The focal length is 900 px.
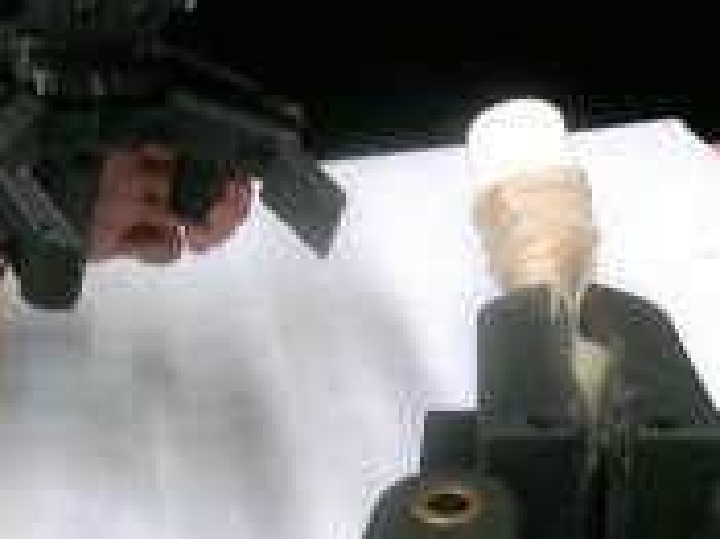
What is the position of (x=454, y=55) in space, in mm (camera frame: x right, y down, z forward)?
(123, -268, 1136)

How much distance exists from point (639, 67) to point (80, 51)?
1.111m

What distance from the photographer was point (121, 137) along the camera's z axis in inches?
13.23

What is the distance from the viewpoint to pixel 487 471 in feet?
0.256

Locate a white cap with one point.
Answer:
(516, 137)

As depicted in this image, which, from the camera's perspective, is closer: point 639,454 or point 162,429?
point 639,454

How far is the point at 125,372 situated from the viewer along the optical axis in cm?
48.5

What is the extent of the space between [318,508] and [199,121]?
17.9cm

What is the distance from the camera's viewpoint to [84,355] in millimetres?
496

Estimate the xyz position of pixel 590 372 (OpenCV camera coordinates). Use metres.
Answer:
(0.025, 0.011, 0.094)

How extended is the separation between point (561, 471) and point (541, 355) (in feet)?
0.055

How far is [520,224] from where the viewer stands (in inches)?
4.96

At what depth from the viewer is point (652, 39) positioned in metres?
1.265

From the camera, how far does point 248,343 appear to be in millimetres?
500

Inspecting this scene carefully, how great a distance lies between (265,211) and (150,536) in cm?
26.6

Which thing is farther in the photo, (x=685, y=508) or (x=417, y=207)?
(x=417, y=207)

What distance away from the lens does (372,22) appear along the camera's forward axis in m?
1.069

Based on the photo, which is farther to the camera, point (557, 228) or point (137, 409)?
point (137, 409)
